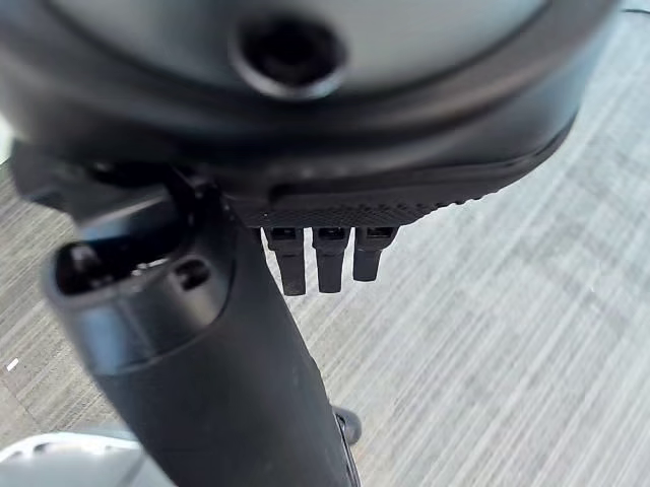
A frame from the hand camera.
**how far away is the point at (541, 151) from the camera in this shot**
2.5 inches

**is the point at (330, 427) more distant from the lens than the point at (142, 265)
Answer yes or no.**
yes

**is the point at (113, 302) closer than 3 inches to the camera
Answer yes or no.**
yes

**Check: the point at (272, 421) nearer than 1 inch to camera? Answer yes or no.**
no

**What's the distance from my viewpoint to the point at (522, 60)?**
1.9 inches

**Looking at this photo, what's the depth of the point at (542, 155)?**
2.6 inches

